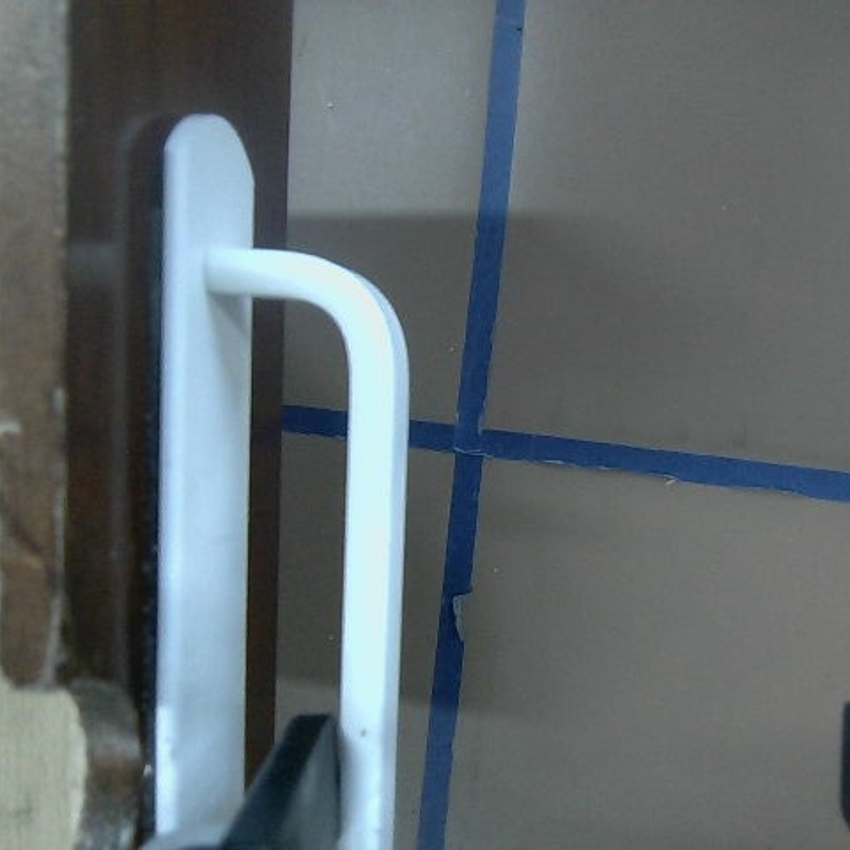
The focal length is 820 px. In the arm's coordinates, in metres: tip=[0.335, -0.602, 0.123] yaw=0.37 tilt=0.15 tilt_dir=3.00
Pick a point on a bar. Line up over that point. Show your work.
Bar: at (372, 533)
Where the gripper would land: (608, 587)
Error right in the picture ≈ -0.033 m
Error up in the picture ≈ 0.043 m
Picture right, in the arm's axes = (cos(yaw), sin(yaw)) = (cos(0.37), sin(0.37)) = (0.932, 0.362)
Picture up, in the arm's axes = (-sin(yaw), cos(yaw)) = (-0.362, 0.932)
Move = error right · picture right + error up · picture up = -0.033 · (0.932, 0.362) + 0.043 · (-0.362, 0.932) = (-0.046, 0.028) m
Target = tip + move = (0.335, -0.602) + (-0.046, 0.028) = (0.289, -0.574) m
Length of the move = √((-0.046)² + 0.028²) = 0.054 m
Lined up to begin with (within 0.02 m)? 0.054 ≥ 0.02, so no
